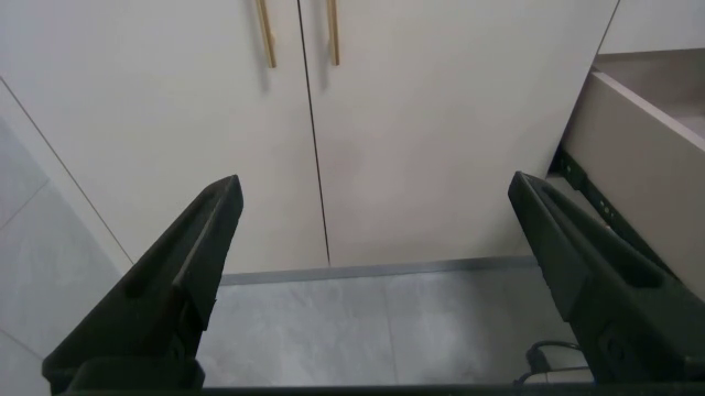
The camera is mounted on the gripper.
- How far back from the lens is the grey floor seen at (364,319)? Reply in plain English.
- I'd say 834mm.
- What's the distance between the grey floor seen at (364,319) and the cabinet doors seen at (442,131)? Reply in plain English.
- Straight line: 483mm.
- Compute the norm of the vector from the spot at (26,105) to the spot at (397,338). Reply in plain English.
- Estimated: 772mm.
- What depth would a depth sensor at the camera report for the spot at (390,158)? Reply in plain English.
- It's about 603mm away.
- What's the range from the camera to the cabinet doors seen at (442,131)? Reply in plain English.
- Approximately 573mm.
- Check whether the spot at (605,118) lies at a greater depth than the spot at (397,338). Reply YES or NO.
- NO.
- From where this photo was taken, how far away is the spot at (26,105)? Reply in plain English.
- It's about 483mm away.
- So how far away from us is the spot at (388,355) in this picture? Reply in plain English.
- I'd estimate 766mm.
